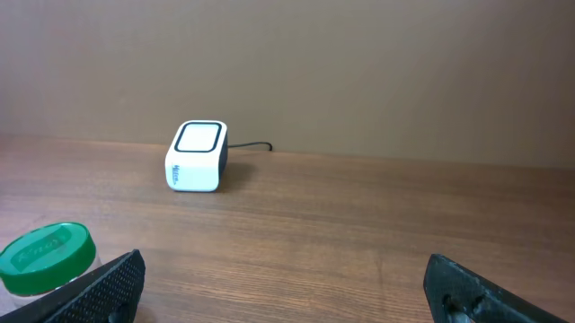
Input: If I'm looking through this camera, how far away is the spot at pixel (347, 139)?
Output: Roughly 624 mm
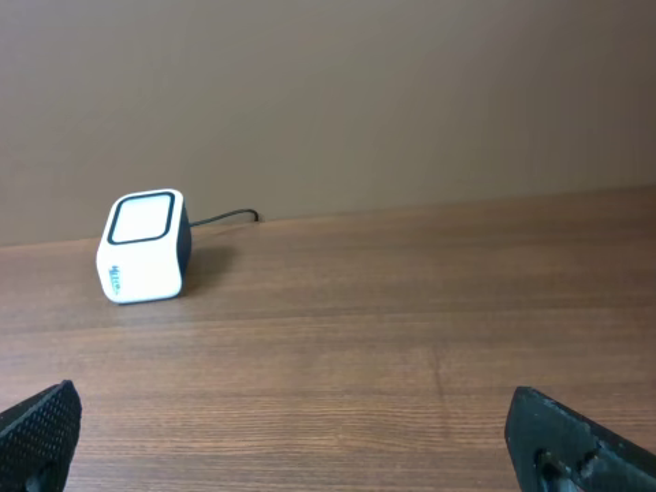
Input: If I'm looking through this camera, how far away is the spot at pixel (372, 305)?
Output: Roughly 444 mm
